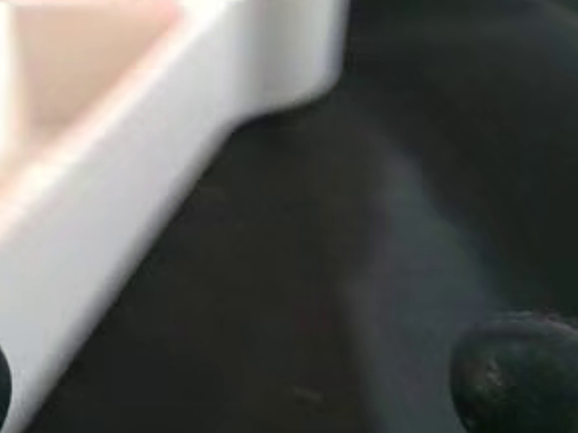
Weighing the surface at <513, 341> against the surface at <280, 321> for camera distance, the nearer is the surface at <513, 341>.
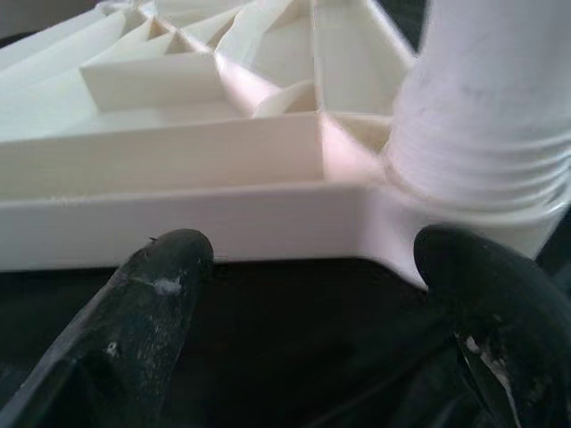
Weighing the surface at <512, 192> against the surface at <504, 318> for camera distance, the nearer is the surface at <504, 318>.
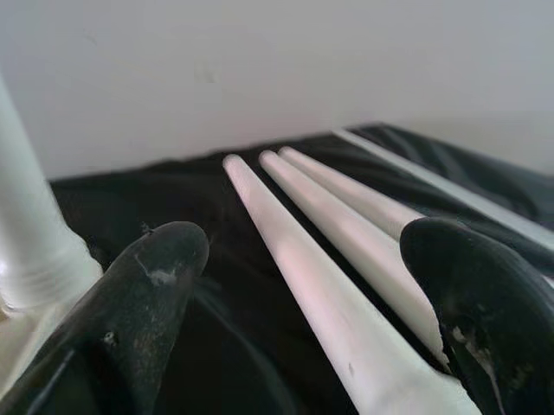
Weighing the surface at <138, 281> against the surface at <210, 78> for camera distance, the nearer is the surface at <138, 281>.
